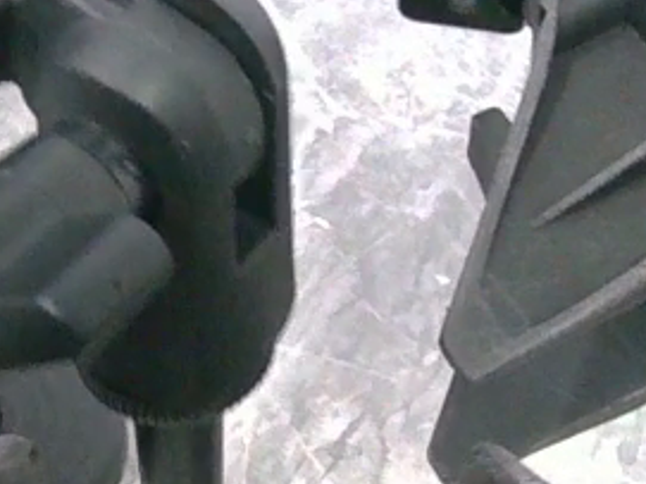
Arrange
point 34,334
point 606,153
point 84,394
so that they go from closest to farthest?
point 34,334
point 606,153
point 84,394

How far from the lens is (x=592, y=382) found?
0.274 m

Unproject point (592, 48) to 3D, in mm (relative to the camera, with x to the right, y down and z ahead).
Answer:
(59, -42, 231)

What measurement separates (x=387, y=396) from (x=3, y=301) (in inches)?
15.00

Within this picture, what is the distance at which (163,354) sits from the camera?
9.3 cm

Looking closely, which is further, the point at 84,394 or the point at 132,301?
the point at 84,394

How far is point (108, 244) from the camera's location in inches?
2.91

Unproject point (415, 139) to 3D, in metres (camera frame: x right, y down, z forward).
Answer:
(0.050, -0.054, 0.565)

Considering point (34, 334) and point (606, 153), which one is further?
point (606, 153)

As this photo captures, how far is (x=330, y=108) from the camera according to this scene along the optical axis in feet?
1.891

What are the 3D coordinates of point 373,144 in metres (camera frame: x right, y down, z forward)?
(0.026, -0.051, 0.558)

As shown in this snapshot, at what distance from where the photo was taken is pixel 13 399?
0.403 meters

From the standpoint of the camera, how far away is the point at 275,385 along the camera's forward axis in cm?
44.1

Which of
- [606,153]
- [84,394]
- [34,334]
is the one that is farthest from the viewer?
[84,394]

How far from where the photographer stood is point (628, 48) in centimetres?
23.0

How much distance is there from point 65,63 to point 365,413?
36.7 cm

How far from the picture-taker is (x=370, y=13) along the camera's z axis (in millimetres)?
644

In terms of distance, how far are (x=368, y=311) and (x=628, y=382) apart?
21.0 centimetres

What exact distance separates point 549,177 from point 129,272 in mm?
158

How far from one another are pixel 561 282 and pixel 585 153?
0.030 meters

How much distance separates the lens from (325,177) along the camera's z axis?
0.536 meters

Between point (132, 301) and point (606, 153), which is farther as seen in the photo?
point (606, 153)
